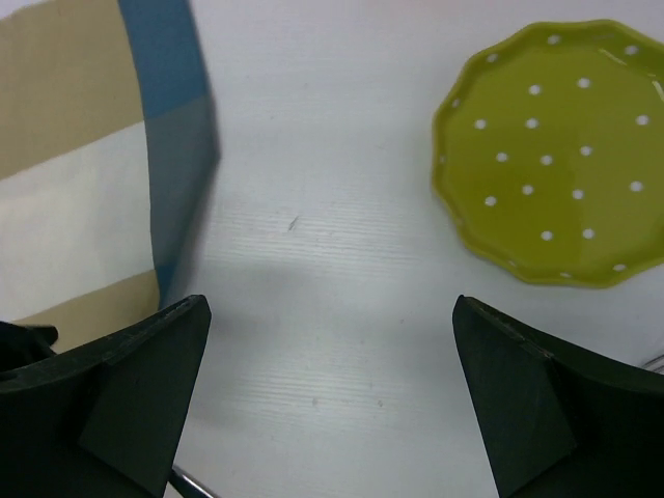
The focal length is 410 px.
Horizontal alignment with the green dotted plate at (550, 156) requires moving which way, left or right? Right.
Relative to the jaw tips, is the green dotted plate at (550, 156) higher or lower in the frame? Higher.
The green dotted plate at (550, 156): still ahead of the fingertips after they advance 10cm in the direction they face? Yes.
